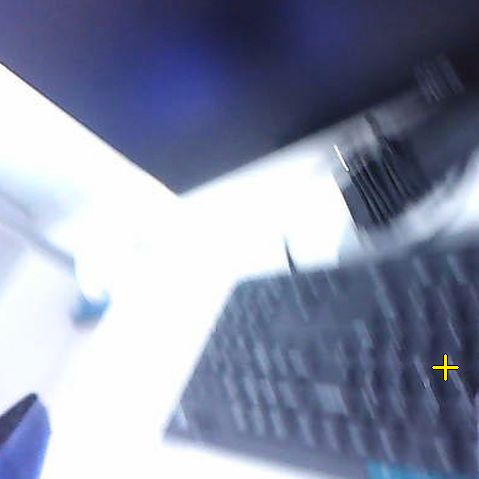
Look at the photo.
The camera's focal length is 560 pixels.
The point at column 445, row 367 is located 7.9 inches from the end effector's fingertips.
